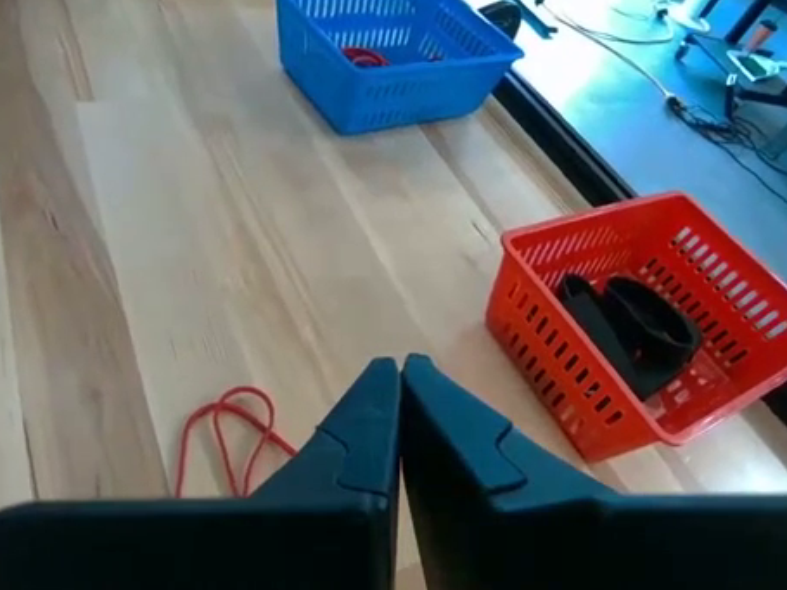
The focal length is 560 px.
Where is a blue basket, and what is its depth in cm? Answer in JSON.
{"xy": [400, 16], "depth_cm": 44.9}
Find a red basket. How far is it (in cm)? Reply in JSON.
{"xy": [649, 239], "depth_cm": 33.9}
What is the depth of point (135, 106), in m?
0.340
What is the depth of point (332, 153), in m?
0.360
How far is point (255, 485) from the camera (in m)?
0.215
